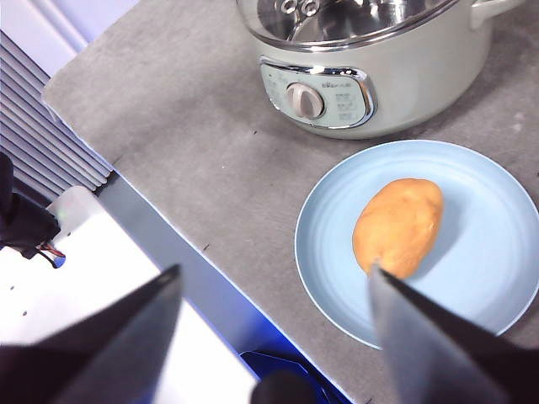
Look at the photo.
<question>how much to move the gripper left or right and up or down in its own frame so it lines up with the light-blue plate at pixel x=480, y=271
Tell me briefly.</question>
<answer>It's 0.167 m right and 0.094 m down.</answer>
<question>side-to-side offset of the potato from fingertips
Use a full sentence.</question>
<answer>The left/right gap between the gripper fingers and the potato measures 0.095 m right.</answer>
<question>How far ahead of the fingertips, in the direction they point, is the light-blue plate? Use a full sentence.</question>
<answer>The light-blue plate lies ahead of the gripper tips, along the gripper axis, by 0.153 m.</answer>
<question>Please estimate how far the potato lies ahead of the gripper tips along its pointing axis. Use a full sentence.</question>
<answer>Depth-wise, along the approach, the potato lies in front of the fingers by 0.152 m.</answer>
